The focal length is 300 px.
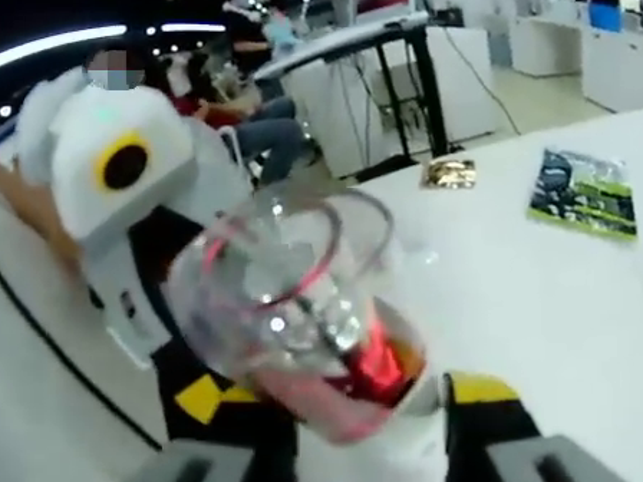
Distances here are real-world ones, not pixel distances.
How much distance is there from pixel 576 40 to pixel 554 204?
3827 mm

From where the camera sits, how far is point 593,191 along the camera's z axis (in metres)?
0.21

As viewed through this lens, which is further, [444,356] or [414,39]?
[414,39]

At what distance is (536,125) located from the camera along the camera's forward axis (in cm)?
164.3

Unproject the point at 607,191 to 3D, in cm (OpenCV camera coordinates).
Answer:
(29.5, -5.4, 20.4)

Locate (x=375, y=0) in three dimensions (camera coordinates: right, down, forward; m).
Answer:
(0.078, -0.449, 0.423)

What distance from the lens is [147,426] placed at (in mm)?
211

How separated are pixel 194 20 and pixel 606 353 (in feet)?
18.14

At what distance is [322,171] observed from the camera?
2091mm

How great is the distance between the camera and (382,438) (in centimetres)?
15.2

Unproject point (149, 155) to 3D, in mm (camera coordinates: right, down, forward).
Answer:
(-74, -35, 110)

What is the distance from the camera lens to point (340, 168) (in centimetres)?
189.5

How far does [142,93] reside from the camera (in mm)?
96

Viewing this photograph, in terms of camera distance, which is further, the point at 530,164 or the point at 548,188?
the point at 530,164

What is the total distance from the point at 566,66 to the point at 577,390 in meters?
3.96

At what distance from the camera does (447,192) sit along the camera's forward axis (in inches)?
11.85

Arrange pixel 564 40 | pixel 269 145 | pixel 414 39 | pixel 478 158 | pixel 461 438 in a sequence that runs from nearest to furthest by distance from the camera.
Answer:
pixel 461 438, pixel 478 158, pixel 414 39, pixel 269 145, pixel 564 40

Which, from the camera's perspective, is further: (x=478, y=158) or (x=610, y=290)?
(x=478, y=158)

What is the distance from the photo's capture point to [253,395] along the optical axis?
0.09 meters

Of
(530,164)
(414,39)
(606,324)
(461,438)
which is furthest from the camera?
(414,39)

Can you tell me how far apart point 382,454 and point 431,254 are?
167mm

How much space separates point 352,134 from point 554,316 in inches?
68.55

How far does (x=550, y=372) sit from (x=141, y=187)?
0.813 feet
